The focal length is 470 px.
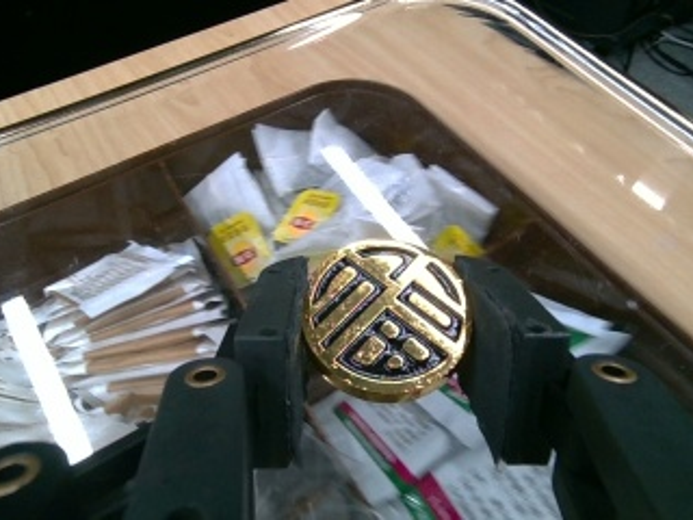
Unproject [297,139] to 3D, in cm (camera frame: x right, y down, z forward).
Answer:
(-2.6, -6.4, 25.1)

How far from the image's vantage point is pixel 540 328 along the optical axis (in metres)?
0.074

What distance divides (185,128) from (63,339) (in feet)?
0.598

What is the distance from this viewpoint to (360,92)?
0.256 meters

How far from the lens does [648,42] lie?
5.036 ft

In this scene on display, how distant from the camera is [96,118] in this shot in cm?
33.2

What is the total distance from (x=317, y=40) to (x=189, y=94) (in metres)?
0.117

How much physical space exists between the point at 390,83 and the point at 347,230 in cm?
19.5

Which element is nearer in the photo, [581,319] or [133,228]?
[581,319]

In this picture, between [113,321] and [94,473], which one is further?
[113,321]

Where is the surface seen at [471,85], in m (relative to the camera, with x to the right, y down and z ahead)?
(0.093, -0.131, 0.353)

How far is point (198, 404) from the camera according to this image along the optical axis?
0.198 feet

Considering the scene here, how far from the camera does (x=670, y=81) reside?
1441 millimetres

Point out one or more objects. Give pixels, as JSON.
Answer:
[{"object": "clear lid", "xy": [574, 131]}]

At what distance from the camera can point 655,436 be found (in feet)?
0.178

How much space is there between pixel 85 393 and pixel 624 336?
0.199 m

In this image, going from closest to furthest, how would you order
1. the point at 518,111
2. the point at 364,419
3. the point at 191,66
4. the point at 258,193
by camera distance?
the point at 364,419 < the point at 258,193 < the point at 518,111 < the point at 191,66

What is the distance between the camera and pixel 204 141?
233mm
